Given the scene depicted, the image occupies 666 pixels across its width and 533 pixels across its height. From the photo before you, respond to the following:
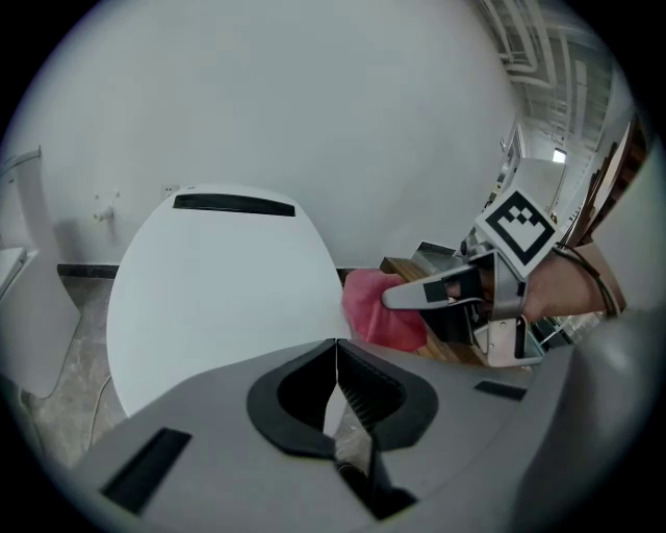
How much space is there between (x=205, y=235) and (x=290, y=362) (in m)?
0.288

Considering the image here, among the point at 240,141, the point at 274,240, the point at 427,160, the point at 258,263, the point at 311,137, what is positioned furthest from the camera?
the point at 427,160

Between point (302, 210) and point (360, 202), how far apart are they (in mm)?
461

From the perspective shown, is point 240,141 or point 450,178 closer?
point 240,141

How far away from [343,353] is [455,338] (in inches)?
6.48

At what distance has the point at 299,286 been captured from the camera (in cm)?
25.4

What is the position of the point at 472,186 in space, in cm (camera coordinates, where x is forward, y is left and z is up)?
(110.6, -129.6, 73.6)

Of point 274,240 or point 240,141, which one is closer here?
point 274,240

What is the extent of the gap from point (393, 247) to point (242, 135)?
1.103m

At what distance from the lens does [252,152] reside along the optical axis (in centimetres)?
47.4

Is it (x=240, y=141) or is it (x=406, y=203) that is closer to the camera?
(x=240, y=141)

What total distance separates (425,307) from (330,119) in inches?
28.68

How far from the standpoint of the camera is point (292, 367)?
0.065 metres

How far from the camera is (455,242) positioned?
155.1 centimetres

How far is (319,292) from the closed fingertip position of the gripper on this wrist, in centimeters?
15.7

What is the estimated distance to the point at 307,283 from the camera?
0.265 meters

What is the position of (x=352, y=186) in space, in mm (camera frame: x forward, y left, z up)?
(724, -84, 384)

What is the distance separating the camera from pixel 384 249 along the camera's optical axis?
3.626ft

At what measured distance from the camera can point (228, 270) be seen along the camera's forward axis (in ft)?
0.711

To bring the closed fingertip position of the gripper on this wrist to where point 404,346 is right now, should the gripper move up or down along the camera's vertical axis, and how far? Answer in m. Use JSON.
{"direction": "down", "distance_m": 0.052}

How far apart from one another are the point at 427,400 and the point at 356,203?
83.9cm

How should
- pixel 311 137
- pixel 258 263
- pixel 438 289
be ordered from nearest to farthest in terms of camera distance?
pixel 438 289
pixel 258 263
pixel 311 137

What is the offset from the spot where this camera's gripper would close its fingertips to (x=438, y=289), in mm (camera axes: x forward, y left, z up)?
(26, -93, 29)

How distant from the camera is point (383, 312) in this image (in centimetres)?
18.4

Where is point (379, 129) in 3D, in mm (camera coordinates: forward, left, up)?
(584, -205, 631)

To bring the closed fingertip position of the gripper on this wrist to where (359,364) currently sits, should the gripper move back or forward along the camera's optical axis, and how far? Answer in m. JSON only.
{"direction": "back", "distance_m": 0.033}

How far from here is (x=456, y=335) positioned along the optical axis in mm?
158
